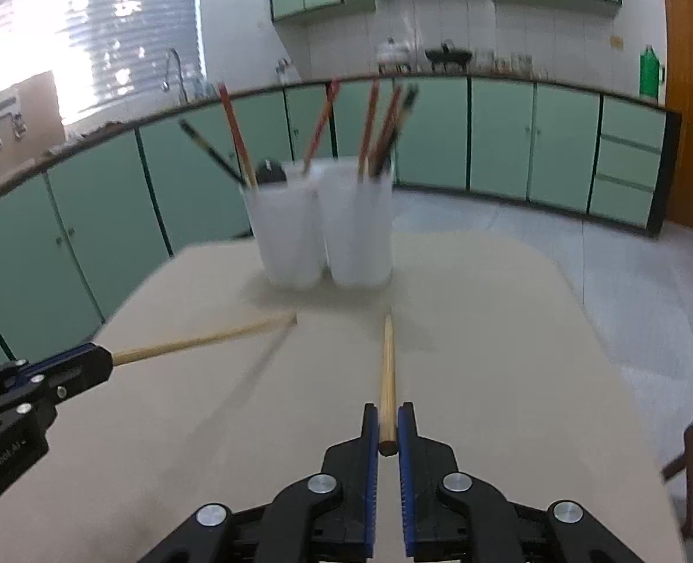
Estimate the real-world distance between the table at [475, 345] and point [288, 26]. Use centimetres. 298.5
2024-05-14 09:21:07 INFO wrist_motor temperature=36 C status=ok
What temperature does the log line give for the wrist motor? 36 C
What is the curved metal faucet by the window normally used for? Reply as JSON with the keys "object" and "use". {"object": "faucet", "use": "running water for washing and filling things"}
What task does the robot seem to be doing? It seems to be handling thin wooden sticks, perhaps sorting them into or out of the cups.
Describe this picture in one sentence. Robot grippers hold thin wooden sticks over a pale table with two white cups of sticks or brushes on it, in a kitchen with green cabinets.
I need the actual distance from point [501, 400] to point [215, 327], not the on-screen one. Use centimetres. 27.6
